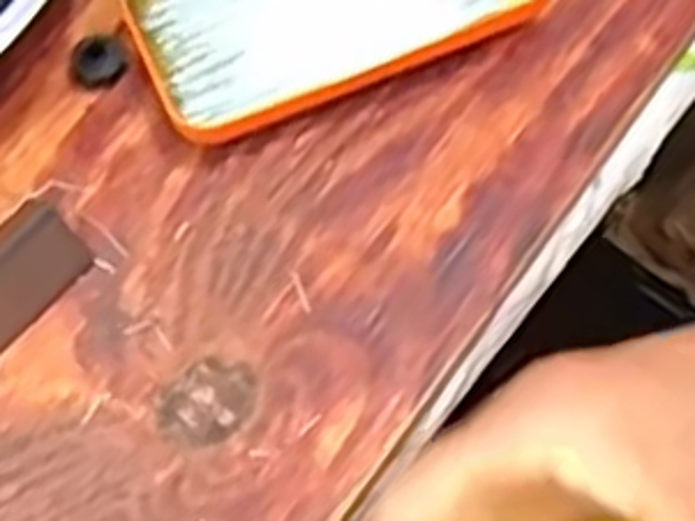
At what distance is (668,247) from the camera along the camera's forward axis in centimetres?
126.7

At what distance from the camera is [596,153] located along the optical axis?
48.9 centimetres

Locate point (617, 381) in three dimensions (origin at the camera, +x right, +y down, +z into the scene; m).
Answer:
(0.051, 0.023, 0.269)

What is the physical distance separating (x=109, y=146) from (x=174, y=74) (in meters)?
0.04

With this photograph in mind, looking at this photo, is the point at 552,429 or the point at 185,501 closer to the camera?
the point at 552,429

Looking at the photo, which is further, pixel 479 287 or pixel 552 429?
pixel 479 287

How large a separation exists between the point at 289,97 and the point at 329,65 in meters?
0.02

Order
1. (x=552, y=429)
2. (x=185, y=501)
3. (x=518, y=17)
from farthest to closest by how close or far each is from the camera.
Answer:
(x=518, y=17) > (x=185, y=501) > (x=552, y=429)

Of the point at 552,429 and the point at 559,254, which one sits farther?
the point at 559,254

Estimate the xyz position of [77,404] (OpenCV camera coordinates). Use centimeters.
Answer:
(-8.8, 4.7, 45.0)

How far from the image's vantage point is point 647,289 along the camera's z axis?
119.7 centimetres

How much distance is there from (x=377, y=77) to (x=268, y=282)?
90 mm

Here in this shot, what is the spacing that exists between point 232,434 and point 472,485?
18.2 centimetres

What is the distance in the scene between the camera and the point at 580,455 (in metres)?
0.27

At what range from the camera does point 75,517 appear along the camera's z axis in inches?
17.05

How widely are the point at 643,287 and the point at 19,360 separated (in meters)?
0.82

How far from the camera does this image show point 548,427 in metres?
0.27

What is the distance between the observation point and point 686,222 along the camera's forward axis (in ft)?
4.01

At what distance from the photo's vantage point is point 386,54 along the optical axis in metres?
0.51

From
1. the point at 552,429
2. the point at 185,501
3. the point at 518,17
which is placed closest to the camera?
the point at 552,429

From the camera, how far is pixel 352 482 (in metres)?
0.44

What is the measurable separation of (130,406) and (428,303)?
10.5 centimetres

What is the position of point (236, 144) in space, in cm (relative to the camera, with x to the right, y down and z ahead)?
(-3.9, -4.1, 49.2)
